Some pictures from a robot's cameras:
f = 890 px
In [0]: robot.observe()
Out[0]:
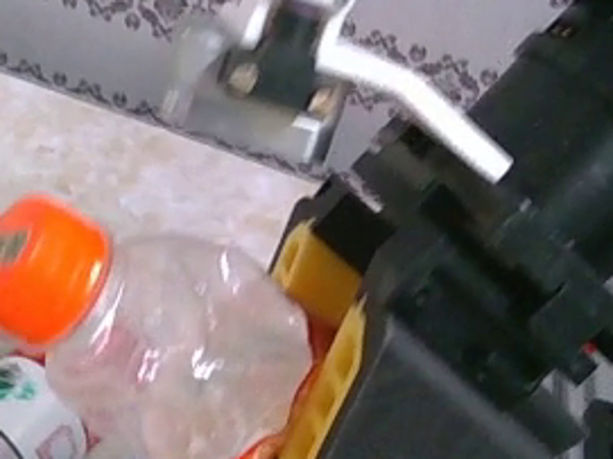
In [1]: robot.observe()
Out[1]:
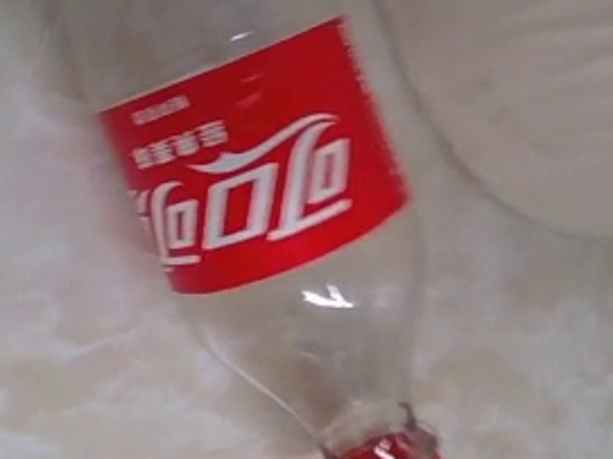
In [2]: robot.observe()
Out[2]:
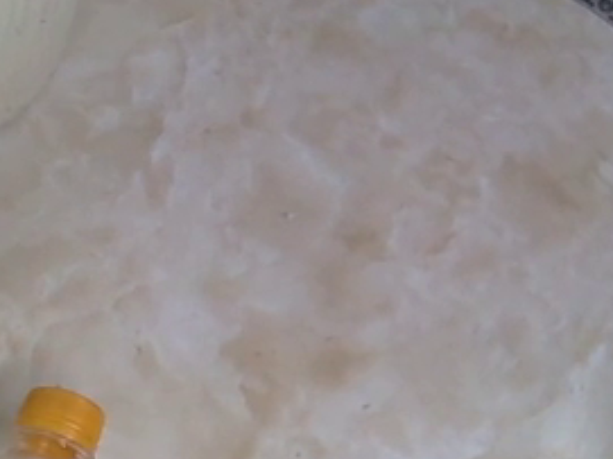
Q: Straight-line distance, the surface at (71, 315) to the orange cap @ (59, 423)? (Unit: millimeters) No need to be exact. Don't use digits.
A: seventy-five millimetres
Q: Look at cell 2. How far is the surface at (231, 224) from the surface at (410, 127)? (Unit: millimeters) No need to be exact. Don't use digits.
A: one hundred twenty-seven millimetres
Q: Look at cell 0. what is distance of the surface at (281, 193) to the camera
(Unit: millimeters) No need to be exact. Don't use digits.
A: six hundred eighty-three millimetres
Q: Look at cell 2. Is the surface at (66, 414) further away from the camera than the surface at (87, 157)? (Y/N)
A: N
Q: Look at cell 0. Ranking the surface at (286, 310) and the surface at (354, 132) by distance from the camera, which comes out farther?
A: the surface at (354, 132)
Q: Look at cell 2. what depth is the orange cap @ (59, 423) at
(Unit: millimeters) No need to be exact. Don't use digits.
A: three hundred one millimetres
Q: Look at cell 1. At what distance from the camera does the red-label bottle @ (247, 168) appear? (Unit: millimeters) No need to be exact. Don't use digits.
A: one hundred eighty-two millimetres
